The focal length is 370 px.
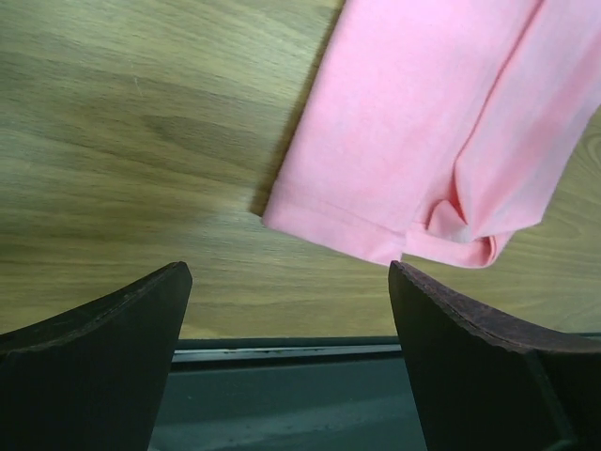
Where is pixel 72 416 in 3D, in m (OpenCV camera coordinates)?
(-0.048, 0.039, 0.076)

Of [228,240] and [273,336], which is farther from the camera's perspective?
[273,336]

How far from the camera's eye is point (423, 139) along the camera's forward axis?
219 millimetres

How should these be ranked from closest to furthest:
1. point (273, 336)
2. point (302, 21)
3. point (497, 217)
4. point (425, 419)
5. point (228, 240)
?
point (425, 419) < point (302, 21) < point (228, 240) < point (273, 336) < point (497, 217)

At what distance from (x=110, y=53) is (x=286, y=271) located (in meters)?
0.134

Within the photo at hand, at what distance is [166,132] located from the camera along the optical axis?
158 millimetres

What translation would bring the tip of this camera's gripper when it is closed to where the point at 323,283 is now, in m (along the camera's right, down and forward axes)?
(0.019, 0.016, 0.080)

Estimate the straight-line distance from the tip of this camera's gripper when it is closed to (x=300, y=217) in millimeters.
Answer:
51

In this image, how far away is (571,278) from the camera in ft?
1.231

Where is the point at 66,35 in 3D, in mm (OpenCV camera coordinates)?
(-85, -70, 131)

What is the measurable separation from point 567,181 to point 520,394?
31.2 centimetres

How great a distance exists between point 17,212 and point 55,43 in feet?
0.218

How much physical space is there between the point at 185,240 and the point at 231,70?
81 mm

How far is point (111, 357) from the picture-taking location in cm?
9.1

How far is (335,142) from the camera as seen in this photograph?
194 mm

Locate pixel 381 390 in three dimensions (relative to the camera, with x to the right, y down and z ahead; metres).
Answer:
(0.065, 0.131, 0.301)

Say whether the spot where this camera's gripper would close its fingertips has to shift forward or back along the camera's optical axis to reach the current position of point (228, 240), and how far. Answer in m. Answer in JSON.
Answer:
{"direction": "forward", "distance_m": 0.040}

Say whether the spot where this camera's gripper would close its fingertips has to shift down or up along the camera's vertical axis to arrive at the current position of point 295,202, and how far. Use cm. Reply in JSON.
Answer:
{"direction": "up", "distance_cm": 3.1}

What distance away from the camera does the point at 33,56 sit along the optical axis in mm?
129

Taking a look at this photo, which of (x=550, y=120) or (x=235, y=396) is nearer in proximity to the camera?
(x=235, y=396)

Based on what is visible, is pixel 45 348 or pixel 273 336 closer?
pixel 45 348

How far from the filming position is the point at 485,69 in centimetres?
22.0

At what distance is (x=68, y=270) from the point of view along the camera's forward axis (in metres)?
0.161

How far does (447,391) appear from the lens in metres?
0.094

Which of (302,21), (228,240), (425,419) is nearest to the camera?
(425,419)

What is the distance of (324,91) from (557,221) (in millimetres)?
263

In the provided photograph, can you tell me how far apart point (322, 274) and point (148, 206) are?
10.9cm
